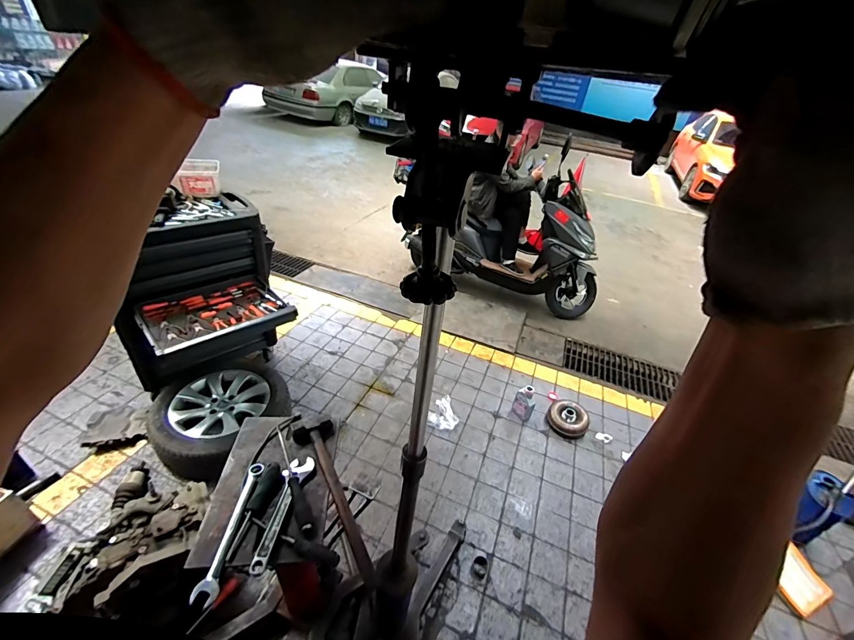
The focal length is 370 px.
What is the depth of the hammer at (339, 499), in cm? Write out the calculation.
Opposite edges: (321, 421), (369, 587)
Real size across the line of sight ≈ 38.3 cm
Size in the image = √((369 − 321)² + (587 − 421)²) = 173 px
Distance = focal length × real size / size in the image = 370 × 38.3 / 173 = 81.9 cm
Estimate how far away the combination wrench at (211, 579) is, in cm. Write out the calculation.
Opposite edges: (264, 465), (199, 605)
Real size across the line of sight ≈ 31.2 cm
Size in the image = √((264 − 199)² + (605 − 465)²) = 154 px
Distance = focal length × real size / size in the image = 370 × 31.2 / 154 = 75.0 cm
